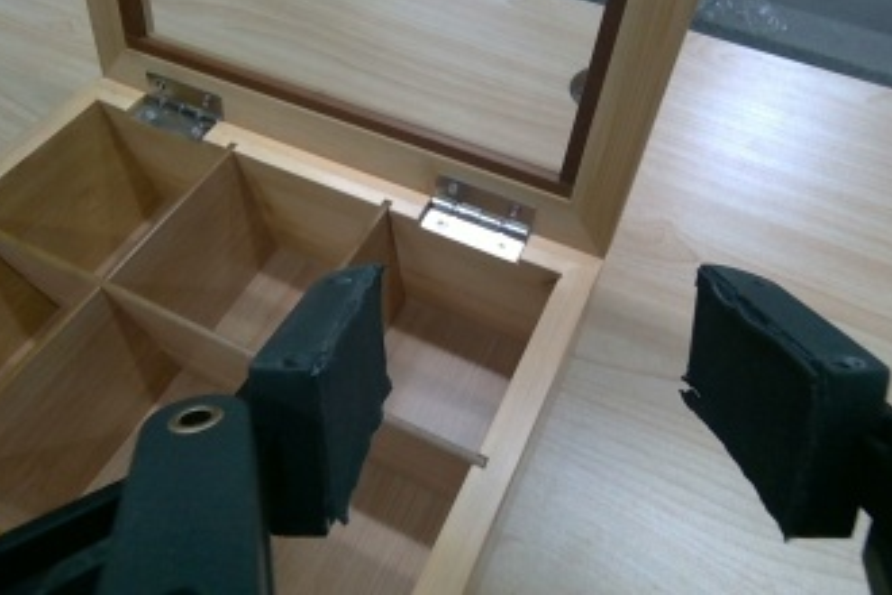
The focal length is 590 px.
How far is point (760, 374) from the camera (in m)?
0.08
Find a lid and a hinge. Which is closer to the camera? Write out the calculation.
Lid: pixel (401, 60), depth ~ 37.5 cm
Hinge: pixel (468, 215), depth ~ 21.2 cm
Comparison: 21.2 < 37.5
Closer to the camera: hinge
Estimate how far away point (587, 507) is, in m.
0.23
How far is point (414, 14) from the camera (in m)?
0.40
